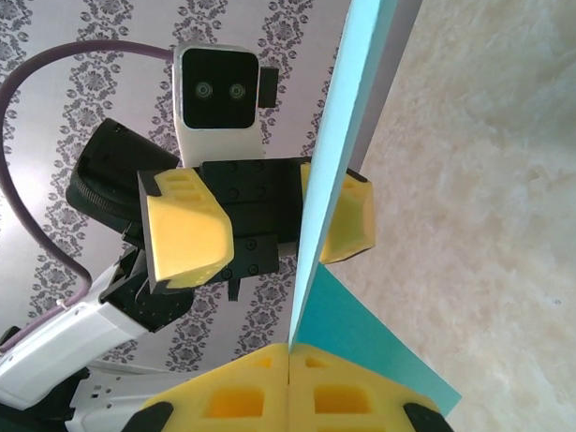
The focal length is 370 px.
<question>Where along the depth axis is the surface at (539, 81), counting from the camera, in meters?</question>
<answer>About 0.340 meters</answer>
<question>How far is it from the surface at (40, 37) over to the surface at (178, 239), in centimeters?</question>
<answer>About 62.1 centimeters</answer>
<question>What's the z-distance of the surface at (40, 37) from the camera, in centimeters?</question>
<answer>About 56.5 centimeters</answer>
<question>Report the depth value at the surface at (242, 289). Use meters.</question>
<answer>About 0.749 meters</answer>
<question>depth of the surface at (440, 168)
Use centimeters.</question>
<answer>About 44.6 centimeters</answer>
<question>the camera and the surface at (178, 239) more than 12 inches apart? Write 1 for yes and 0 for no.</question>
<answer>0</answer>
